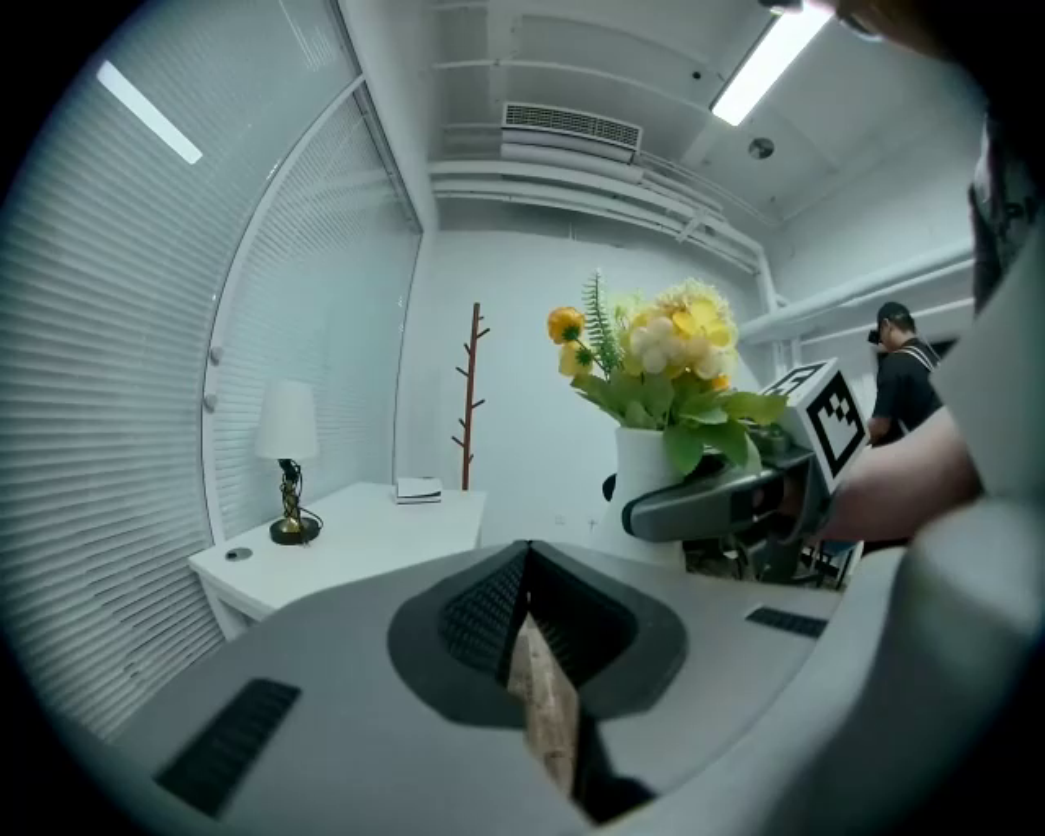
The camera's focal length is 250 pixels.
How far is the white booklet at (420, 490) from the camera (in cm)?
87.8
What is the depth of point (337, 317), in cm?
79.0
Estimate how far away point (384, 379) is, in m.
1.256
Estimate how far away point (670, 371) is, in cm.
15.7
